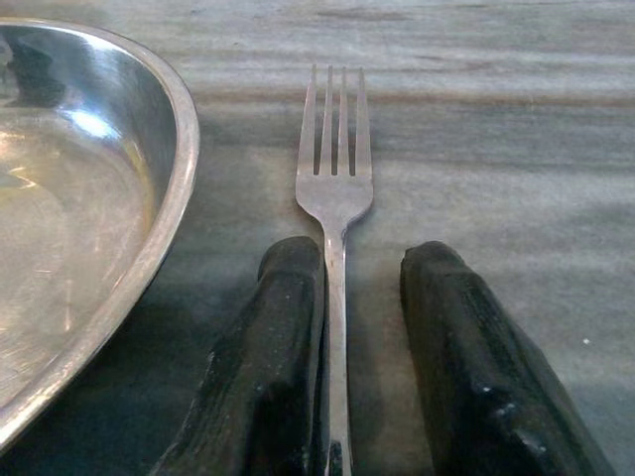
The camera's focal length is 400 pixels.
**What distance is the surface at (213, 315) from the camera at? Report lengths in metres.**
0.088

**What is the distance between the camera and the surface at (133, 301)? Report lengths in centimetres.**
6.3

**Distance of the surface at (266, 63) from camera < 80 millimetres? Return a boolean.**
false

